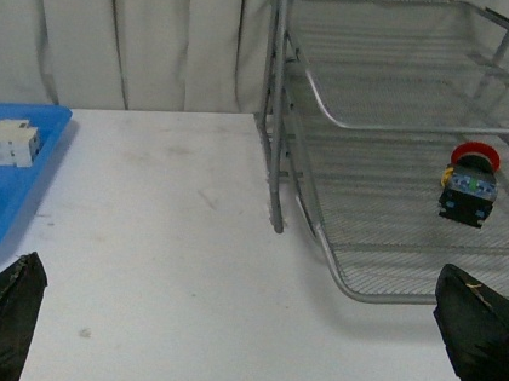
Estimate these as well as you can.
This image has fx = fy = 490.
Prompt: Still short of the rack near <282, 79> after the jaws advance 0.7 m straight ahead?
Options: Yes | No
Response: No

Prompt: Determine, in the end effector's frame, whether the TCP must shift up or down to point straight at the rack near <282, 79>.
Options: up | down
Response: down

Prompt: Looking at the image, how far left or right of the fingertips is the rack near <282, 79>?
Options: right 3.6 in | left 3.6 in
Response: right 3.6 in

